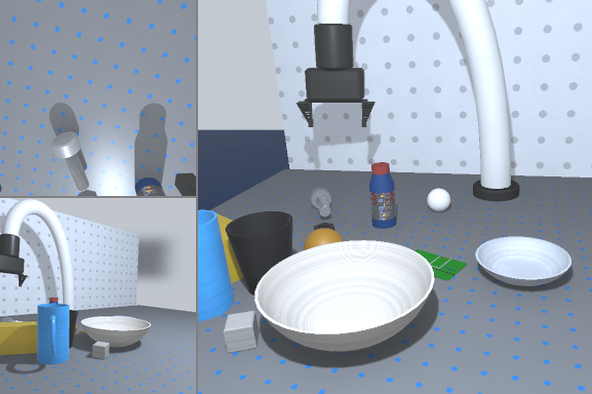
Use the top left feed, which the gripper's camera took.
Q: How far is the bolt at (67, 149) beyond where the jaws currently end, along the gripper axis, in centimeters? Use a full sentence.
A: To be level with the bolt at (67, 149), the gripper must still advance 10.9 cm.
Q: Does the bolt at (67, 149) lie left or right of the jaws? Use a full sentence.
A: To reach the bolt at (67, 149), the hand has to go left.
